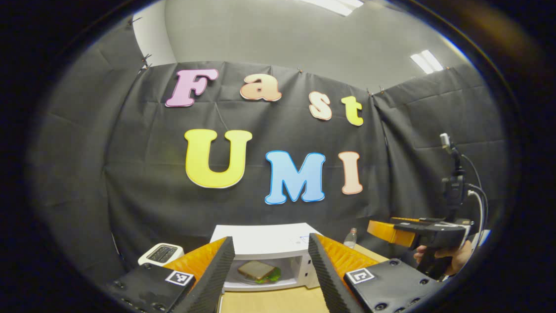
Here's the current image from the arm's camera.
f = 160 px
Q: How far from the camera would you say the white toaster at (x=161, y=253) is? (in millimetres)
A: 363
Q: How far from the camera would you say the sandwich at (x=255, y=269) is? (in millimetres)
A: 504
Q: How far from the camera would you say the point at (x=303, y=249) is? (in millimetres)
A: 419
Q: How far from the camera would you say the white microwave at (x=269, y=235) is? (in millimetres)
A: 539
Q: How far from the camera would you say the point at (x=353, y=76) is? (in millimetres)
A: 1511
